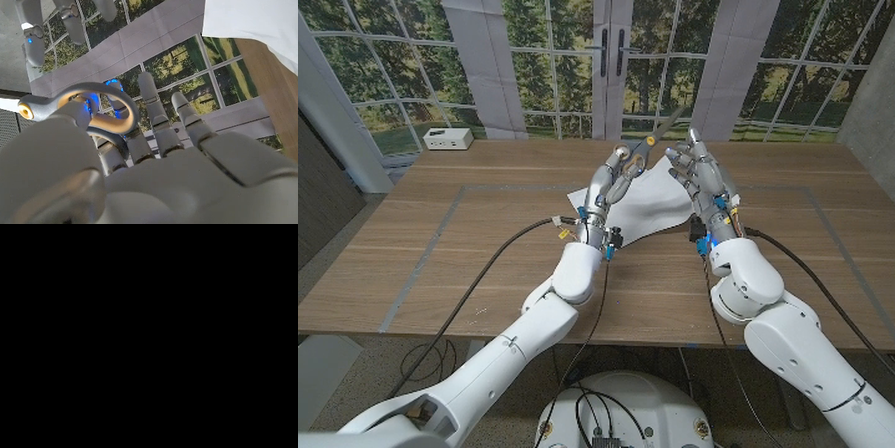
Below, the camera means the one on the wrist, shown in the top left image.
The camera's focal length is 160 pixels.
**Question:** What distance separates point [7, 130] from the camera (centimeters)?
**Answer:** 116.9 centimeters

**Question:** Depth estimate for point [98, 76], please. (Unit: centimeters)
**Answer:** 66.6 centimeters

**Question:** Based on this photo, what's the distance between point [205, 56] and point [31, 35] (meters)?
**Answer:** 0.511 meters

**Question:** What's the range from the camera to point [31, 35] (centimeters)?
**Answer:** 13.5 centimeters

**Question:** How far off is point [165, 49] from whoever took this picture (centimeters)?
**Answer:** 59.0 centimeters

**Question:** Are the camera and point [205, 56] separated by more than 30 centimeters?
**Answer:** yes

